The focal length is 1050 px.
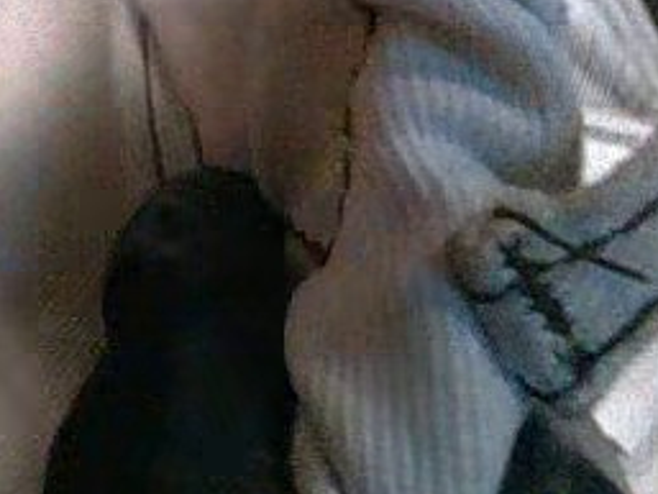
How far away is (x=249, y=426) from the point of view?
2.41 inches

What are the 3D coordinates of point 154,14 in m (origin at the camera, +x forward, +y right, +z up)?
(0.094, -0.016, 0.021)

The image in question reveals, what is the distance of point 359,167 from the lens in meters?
0.064

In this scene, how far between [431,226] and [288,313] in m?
0.012

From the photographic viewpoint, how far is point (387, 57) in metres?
0.064

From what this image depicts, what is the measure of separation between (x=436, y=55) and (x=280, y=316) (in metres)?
0.020

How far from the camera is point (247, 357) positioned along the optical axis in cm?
6.5

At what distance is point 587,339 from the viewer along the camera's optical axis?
0.069m

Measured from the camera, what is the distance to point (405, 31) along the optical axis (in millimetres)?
64

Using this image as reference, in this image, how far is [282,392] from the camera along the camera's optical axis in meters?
0.065

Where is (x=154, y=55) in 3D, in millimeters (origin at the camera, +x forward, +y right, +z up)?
(96, -16, 18)

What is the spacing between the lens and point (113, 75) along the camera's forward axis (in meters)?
0.103

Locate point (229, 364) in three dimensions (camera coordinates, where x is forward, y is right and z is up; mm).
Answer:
(64, -6, -7)

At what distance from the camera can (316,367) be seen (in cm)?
6.3
